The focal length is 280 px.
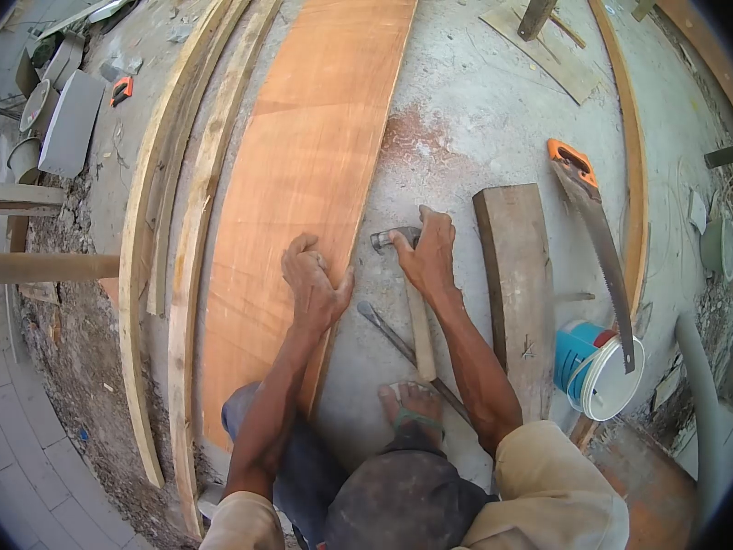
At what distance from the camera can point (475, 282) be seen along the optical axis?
53.7 cm

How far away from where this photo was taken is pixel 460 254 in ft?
1.769

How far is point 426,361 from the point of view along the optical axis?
1.615ft

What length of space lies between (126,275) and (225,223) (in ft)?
0.988

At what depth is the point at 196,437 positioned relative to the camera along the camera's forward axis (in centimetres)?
62.9

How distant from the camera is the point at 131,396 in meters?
0.524

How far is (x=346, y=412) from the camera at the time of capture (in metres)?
0.573

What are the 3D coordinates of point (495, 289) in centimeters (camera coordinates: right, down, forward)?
(23.8, 2.7, 48.1)

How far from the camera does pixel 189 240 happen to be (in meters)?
0.522

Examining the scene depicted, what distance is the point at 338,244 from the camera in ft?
1.565

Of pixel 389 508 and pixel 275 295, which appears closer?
pixel 389 508

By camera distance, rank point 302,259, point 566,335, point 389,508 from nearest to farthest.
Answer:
1. point 389,508
2. point 302,259
3. point 566,335

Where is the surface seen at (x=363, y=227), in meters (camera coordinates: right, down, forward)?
(-0.005, -0.094, 0.550)

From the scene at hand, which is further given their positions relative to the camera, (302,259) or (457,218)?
(457,218)

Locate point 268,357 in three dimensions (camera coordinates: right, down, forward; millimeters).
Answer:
(-196, 166, 526)

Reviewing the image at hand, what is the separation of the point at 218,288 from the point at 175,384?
280mm

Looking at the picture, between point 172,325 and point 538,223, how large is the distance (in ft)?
2.582

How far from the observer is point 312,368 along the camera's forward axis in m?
0.484

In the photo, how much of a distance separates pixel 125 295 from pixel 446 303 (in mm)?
703

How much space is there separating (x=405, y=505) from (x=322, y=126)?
0.564 m

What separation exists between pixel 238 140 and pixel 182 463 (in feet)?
2.855

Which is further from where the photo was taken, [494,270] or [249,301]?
[249,301]

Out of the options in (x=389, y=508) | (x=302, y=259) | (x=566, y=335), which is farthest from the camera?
(x=566, y=335)
